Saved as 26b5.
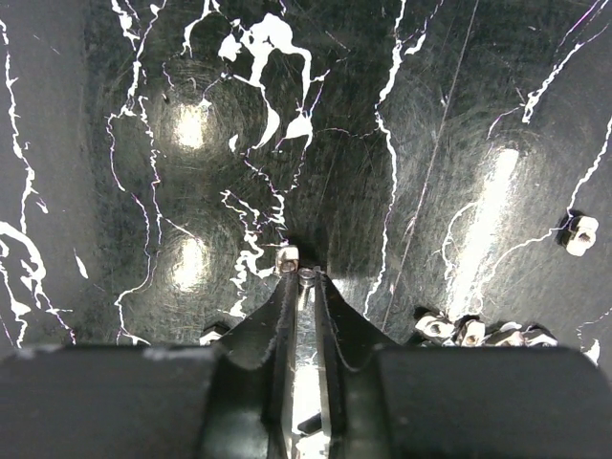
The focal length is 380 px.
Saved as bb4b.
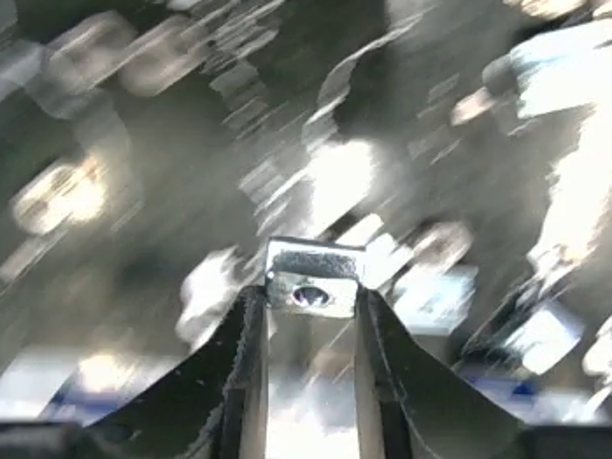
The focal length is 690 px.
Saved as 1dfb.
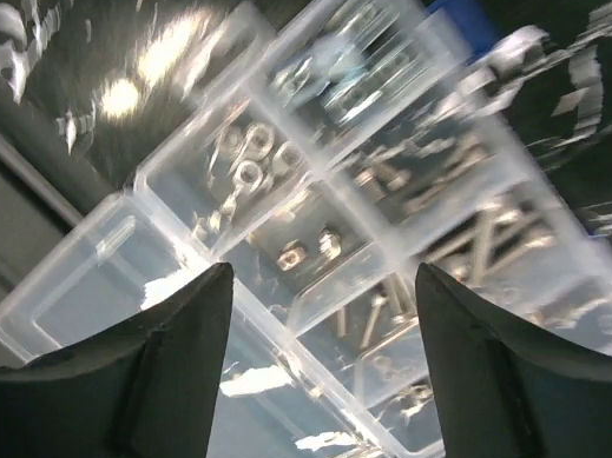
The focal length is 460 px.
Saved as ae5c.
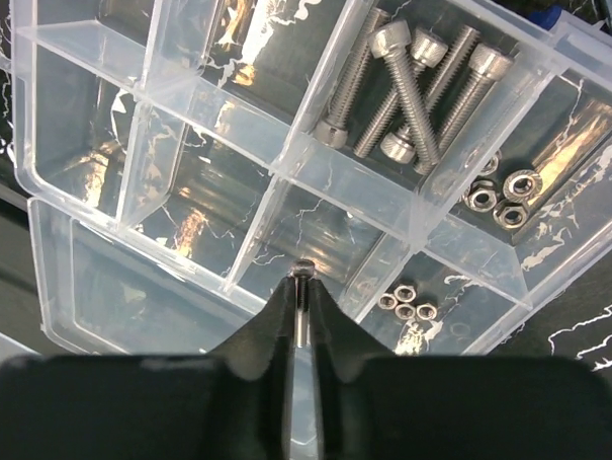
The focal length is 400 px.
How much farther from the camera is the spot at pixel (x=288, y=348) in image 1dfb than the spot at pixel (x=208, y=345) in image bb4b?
0.111 m
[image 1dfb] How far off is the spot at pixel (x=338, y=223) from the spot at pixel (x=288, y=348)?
0.065 m
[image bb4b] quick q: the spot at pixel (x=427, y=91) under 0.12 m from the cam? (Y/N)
N
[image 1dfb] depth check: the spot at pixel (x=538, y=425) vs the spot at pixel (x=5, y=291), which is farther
the spot at pixel (x=5, y=291)
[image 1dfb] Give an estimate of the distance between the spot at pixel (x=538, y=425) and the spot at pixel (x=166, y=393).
0.066 m
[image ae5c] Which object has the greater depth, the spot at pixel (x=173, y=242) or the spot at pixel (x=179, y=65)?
the spot at pixel (x=173, y=242)
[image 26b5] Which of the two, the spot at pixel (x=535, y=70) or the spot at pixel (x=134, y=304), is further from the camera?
the spot at pixel (x=134, y=304)
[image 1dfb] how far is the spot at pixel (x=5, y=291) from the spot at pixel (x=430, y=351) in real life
0.249 m
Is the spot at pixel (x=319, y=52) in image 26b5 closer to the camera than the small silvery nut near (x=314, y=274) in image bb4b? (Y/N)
Y
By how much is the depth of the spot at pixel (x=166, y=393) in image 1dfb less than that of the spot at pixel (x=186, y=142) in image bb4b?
0.092 m
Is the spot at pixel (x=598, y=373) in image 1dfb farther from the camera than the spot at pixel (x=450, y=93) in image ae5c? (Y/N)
N
